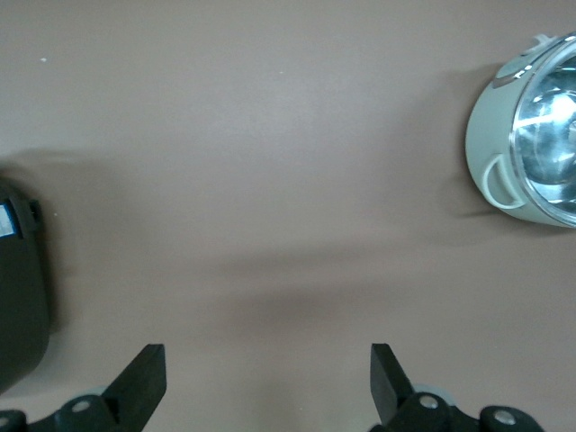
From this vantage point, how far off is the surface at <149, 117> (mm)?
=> 547
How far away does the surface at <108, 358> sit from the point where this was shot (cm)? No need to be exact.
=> 61
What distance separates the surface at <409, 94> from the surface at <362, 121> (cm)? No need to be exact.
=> 8
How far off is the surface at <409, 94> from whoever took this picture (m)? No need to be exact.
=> 0.53
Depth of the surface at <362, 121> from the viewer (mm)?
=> 540
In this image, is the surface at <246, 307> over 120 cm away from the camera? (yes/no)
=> No.
